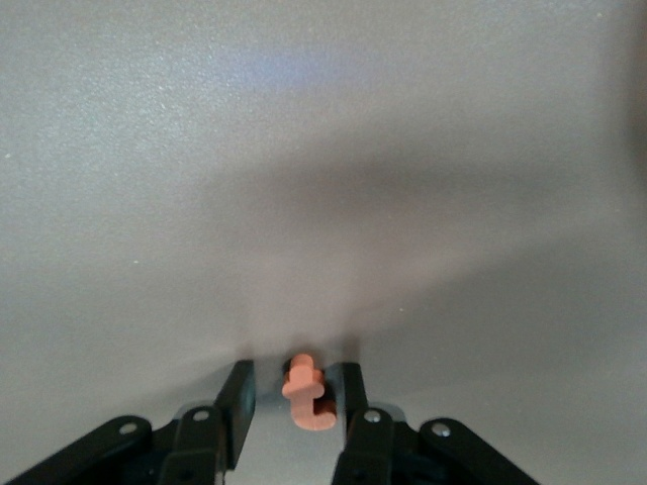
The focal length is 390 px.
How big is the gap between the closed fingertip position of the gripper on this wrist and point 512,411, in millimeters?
90

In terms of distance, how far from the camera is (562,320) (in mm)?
154

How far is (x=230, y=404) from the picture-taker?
12.7 cm

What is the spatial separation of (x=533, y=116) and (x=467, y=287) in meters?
0.065

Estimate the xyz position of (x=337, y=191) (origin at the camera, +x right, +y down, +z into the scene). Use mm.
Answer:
(4, -19, 139)

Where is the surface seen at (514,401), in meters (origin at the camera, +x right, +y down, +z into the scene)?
(0.079, 0.066, 0.163)

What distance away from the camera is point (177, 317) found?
0.493 ft

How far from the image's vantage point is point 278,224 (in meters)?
0.142

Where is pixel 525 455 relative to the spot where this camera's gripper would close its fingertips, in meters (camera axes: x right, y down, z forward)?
(0.098, 0.033, 0.006)

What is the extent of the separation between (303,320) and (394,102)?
86 mm

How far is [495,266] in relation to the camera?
147mm

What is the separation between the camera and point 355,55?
5.04 inches

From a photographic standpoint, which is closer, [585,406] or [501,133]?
[501,133]

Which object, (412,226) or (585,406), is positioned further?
(585,406)

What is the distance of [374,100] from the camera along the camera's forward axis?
0.132 m

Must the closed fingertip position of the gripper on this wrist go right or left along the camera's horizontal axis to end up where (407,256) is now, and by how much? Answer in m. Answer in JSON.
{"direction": "right", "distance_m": 0.041}

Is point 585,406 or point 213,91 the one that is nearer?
point 213,91

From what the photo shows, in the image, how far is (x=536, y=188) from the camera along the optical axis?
14.0 cm

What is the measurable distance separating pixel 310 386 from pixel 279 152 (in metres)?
0.088

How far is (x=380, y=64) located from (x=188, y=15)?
0.209 ft

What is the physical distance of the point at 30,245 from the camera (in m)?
0.142

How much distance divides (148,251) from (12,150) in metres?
0.056

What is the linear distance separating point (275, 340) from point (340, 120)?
0.086 metres

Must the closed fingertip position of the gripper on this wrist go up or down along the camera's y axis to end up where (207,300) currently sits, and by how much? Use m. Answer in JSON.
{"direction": "up", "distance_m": 0.038}

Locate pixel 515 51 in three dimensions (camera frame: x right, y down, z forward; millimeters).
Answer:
(63, -64, 128)
